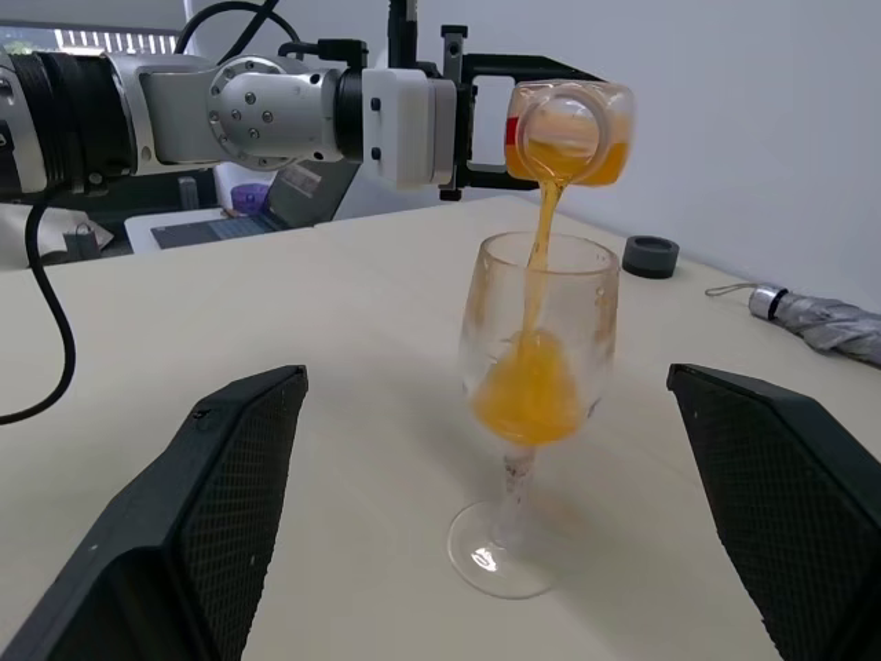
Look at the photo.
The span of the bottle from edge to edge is 0.056 metres.
